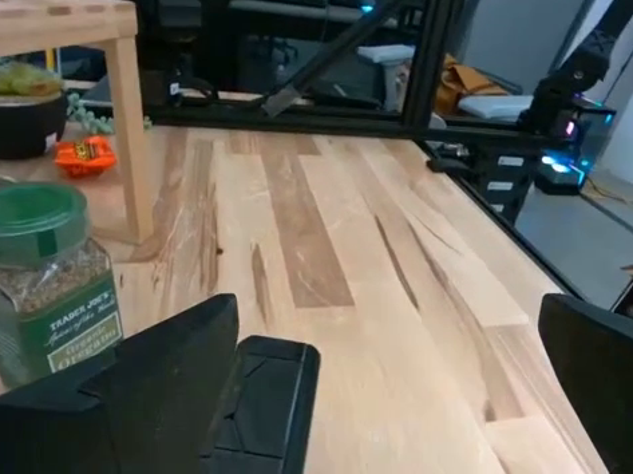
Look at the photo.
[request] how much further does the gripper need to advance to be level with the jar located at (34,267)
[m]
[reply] 0.052 m
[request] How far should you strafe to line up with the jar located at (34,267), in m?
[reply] Left 0.126 m
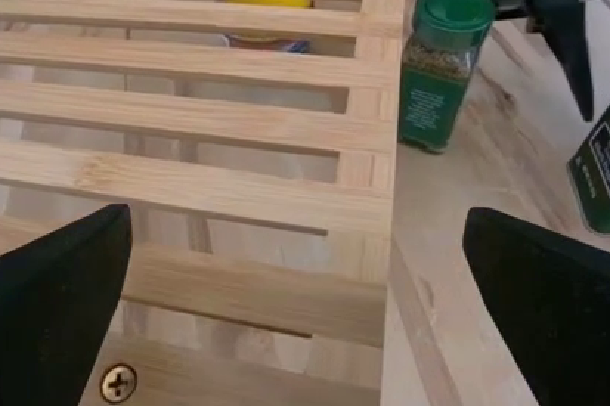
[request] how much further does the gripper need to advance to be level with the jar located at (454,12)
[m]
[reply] 0.190 m
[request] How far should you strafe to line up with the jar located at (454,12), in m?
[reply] Right 0.112 m
